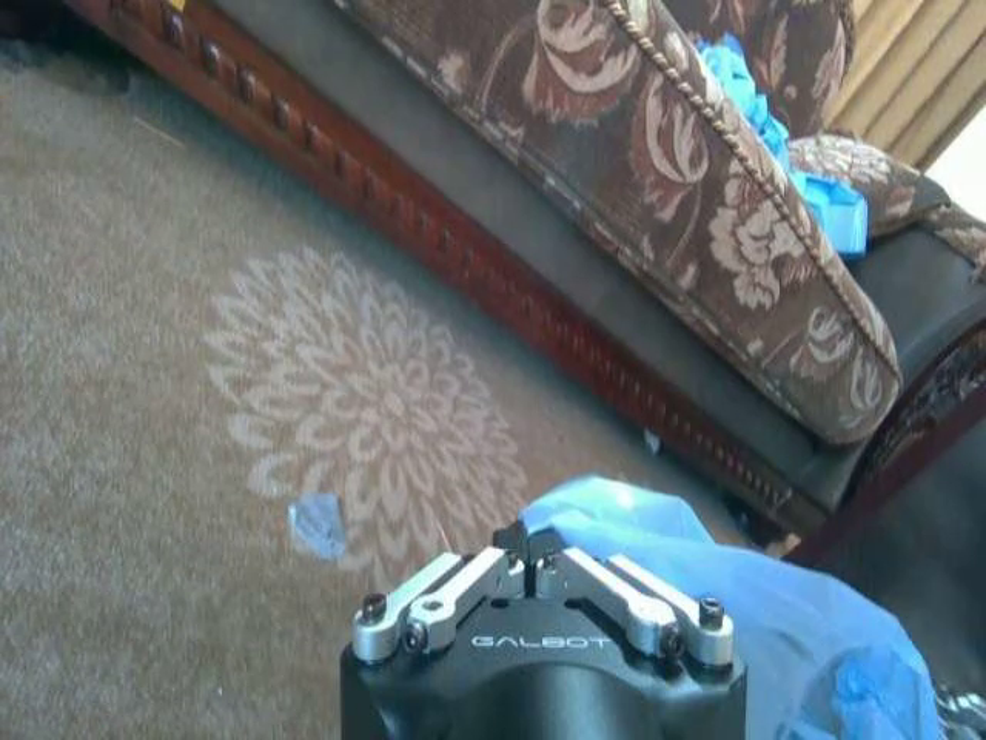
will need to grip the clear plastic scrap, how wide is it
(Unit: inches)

2.0 inches

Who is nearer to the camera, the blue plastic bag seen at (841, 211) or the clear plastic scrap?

the clear plastic scrap

